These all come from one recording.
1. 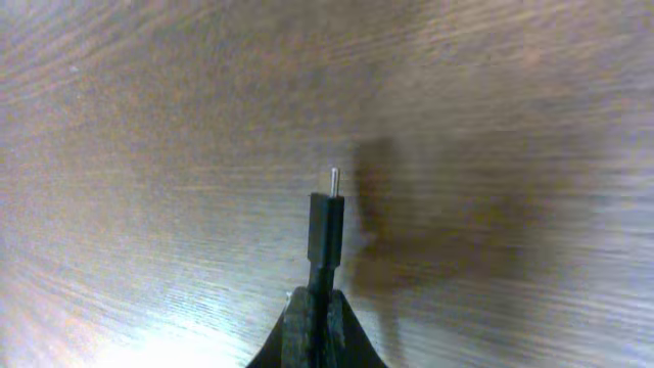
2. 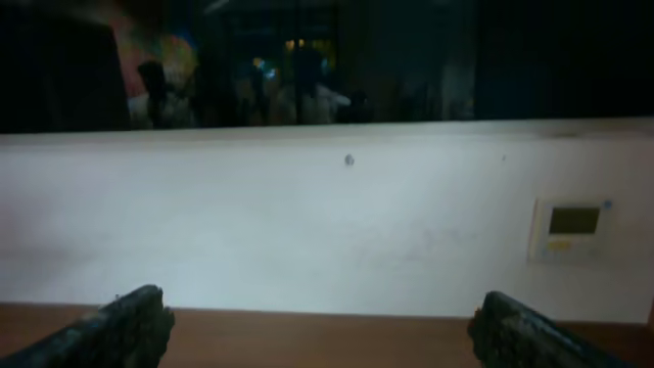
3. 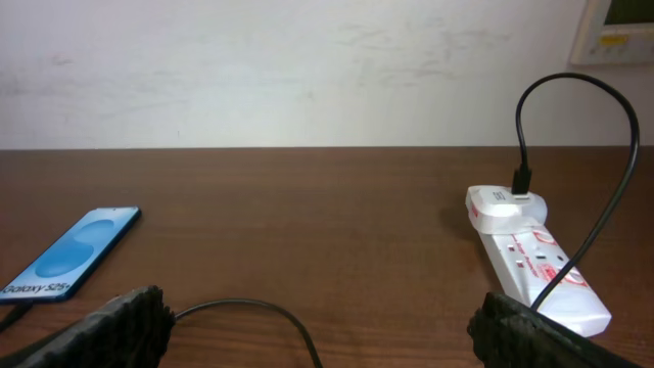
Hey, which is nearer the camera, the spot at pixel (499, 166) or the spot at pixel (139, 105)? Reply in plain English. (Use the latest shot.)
Of the spot at pixel (139, 105) and the spot at pixel (499, 166), the one nearer the lens is the spot at pixel (499, 166).
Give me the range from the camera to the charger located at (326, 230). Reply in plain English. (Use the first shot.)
The charger located at (326, 230) appears at a camera distance of 8.6 centimeters.
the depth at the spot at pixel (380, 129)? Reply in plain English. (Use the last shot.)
Seen from the camera, the spot at pixel (380, 129) lies at a depth of 60.5 centimeters.
